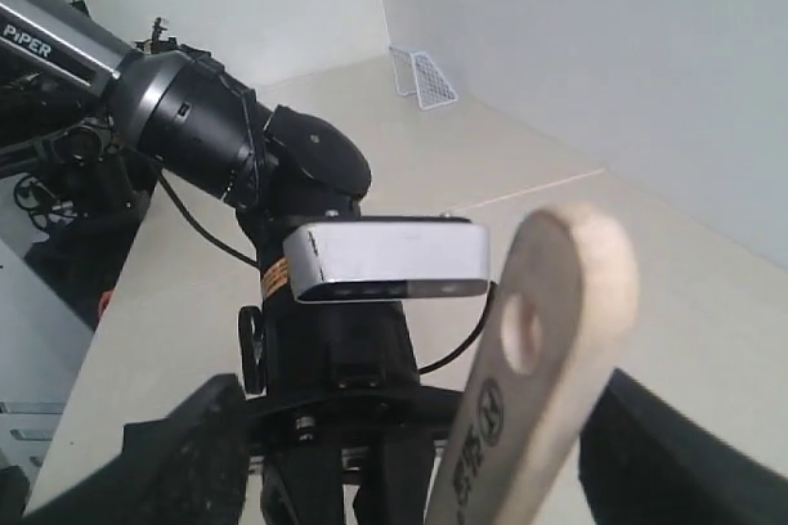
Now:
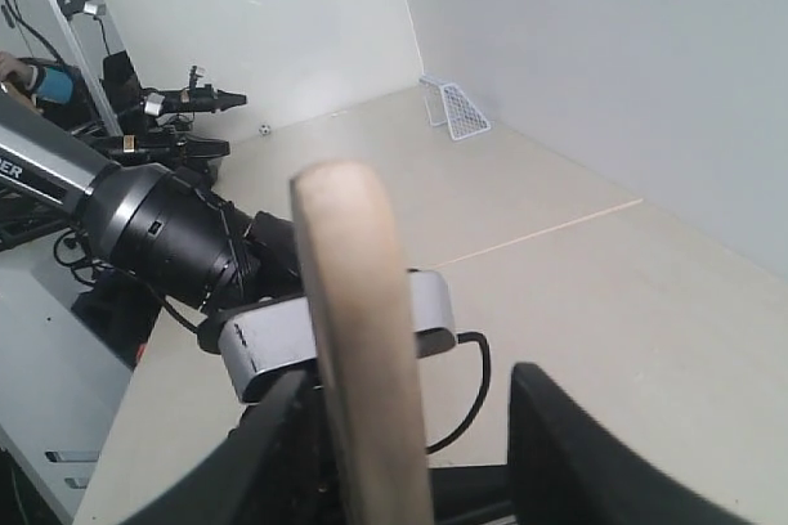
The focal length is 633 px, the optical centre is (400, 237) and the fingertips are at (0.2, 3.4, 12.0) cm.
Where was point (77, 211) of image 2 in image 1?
[104, 95]
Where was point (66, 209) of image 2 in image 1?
[94, 91]
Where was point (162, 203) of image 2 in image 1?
[189, 88]
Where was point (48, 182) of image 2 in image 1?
[78, 62]
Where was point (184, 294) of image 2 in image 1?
[208, 181]
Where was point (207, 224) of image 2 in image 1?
[231, 111]
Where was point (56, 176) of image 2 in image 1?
[85, 58]
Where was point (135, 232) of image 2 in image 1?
[164, 113]
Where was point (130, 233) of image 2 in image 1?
[159, 114]
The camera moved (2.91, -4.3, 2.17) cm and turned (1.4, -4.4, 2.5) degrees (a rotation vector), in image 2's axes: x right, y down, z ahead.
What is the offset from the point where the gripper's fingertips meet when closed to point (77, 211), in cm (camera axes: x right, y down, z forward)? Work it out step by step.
In image 1: (104, 95)
Lens distortion: small
With the camera's turn undone = (104, 95) rotated by (-1.4, 4.4, -2.5) degrees = (157, 127)
Disparity in y = 127 - 211 = -84 px
Pixels from centre = 127 - 237 = -110 px
Depth = (focal length * move down - pixels from centre * move ahead) / disparity = (633 * (-4.3) - (-110) * 2.17) / (-84) = (-2721.9 - (-238.7)) / (-84) = -2483.2 / (-84) = 29.6 cm
Right of the camera ~ -15.0 cm
Down from the camera ~ -1.2 cm
From the fingertips = (right, down, depth) - fingertips = (-15.0, -1.2, 29.6) - (0.2, 3.4, 12.0) = (-15.2, -4.6, 17.6) cm
Would the fingertips close on that exact spot? no
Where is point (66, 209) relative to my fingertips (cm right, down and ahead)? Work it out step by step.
In image 1: (94, 91)
Lens distortion: small
With the camera's turn undone = (94, 91) rotated by (-1.4, 4.4, -2.5) degrees = (148, 124)
Disparity in y = 124 - 209 = -85 px
Pixels from centre = 124 - 237 = -113 px
Depth = (focal length * move down - pixels from centre * move ahead) / disparity = (633 * (-4.3) - (-113) * 2.17) / (-85) = (-2721.9 - (-245.21)) / (-85) = -2476.69 / (-85) = 29.1 cm
Right of the camera = (x - centre x) * depth / focal length = (66 - 400) * 29.1 / 633 = -15.4 cm
Down from the camera = (y - centre y) * depth / focal length = (209 - 237) * 29.1 / 633 = -1.3 cm
From the fingertips = (right, down, depth) - fingertips = (-15.4, -1.3, 29.1) - (0.2, 3.4, 12.0) = (-15.6, -4.7, 17.1) cm
Would the fingertips close on that exact spot? no
